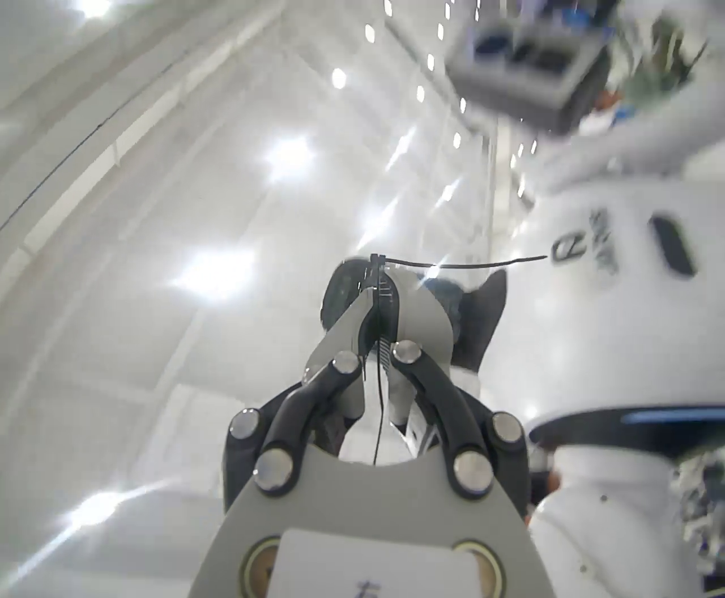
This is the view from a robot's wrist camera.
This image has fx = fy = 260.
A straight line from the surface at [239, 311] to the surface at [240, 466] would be two hundred sixty-six centimetres long.
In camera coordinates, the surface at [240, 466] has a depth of six centimetres.
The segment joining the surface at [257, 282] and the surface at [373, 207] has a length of one hundred seventy-seven centimetres.
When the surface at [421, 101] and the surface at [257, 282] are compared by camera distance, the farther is the surface at [421, 101].
